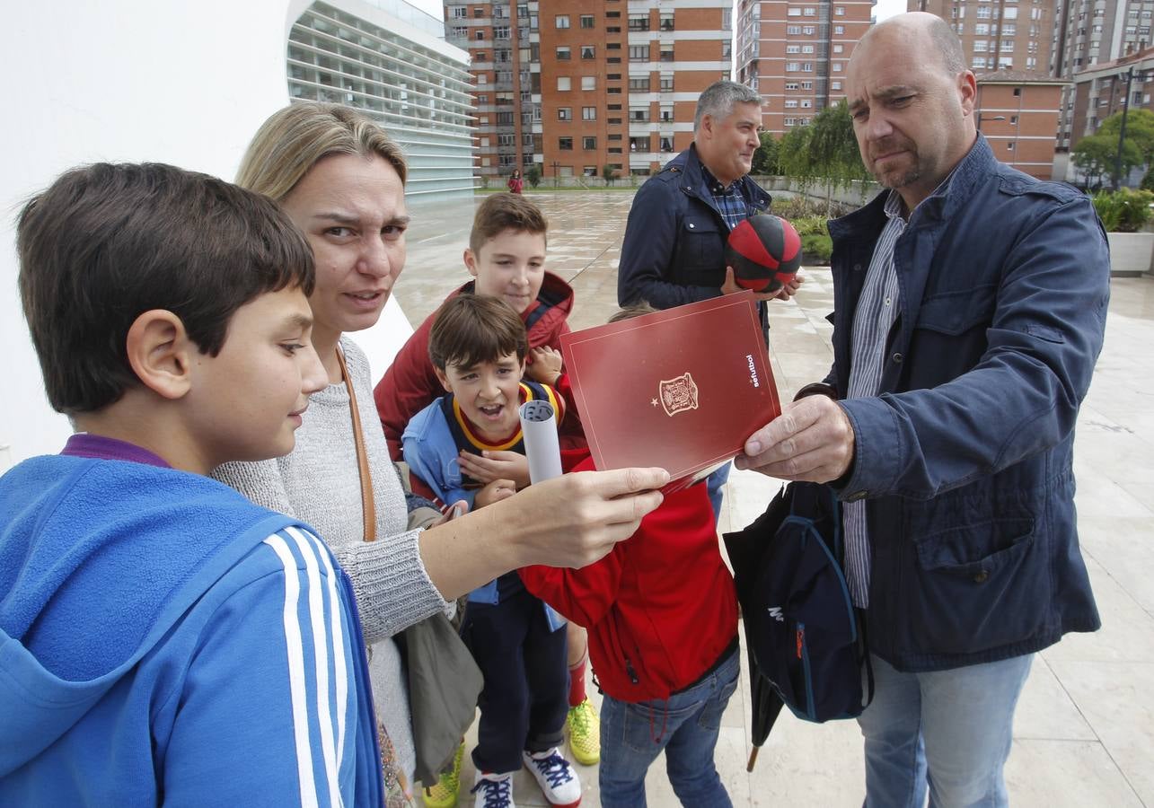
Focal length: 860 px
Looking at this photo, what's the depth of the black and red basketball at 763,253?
Close to 2.76 m.
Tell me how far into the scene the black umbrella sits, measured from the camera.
Somewhere near 1.99 m.
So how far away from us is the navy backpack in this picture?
Roughly 1.83 m from the viewpoint.
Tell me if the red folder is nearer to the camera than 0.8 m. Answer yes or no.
no
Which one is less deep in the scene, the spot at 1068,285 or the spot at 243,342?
Should be the spot at 243,342.
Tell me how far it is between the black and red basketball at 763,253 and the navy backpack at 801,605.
I get 1.30 m.
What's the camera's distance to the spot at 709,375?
Approximately 1.40 m.
